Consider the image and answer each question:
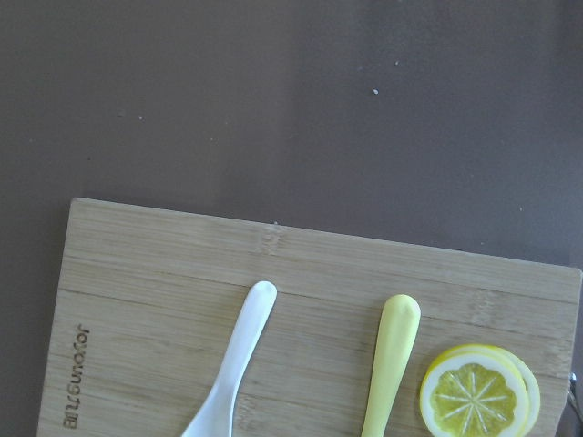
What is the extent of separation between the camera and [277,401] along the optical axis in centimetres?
26.5

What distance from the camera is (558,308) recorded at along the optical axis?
24.6cm

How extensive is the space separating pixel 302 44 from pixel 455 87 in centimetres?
10.6

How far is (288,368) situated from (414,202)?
0.438 feet

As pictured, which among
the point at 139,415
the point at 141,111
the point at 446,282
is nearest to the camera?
the point at 446,282

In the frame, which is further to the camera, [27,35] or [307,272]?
[27,35]

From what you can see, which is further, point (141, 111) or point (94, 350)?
point (141, 111)

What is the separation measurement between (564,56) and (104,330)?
0.348m

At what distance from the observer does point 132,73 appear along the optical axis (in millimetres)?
306

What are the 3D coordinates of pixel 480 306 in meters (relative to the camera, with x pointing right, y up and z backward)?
(0.112, -0.053, -0.251)

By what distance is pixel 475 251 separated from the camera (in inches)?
10.59

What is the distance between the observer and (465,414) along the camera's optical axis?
23.9cm

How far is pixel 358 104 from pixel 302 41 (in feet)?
0.193

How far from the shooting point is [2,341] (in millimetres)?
310

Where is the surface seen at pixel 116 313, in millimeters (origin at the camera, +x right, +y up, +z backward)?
(-118, -64, -281)

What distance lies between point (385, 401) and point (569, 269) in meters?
0.134

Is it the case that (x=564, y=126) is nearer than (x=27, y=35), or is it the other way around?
(x=564, y=126)

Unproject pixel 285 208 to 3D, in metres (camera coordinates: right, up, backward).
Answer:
(-0.005, 0.006, -0.286)

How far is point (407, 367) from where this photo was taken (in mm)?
253

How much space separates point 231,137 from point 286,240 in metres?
0.084

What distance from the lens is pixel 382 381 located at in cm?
24.9

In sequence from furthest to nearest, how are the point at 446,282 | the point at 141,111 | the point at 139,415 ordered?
1. the point at 141,111
2. the point at 139,415
3. the point at 446,282

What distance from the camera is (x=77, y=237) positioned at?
0.288 m
